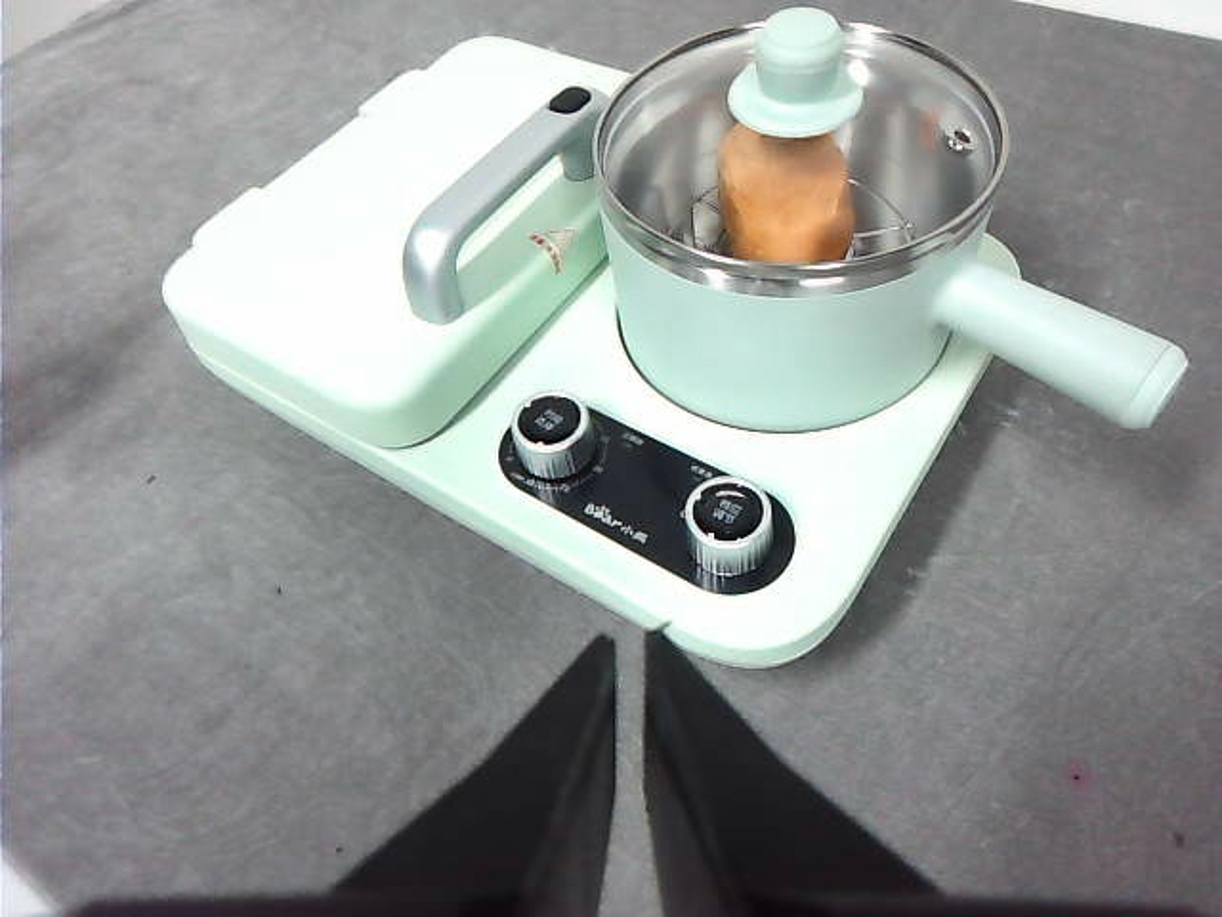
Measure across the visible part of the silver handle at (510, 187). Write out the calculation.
Real size ≈ 13.1 cm
Endpoints: (409, 297), (598, 94)
Size in pixels = √((598 − 409)² + (297 − 94)²) = 277 px
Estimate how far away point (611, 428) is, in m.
0.37
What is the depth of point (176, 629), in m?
0.40
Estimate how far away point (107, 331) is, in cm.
52.9
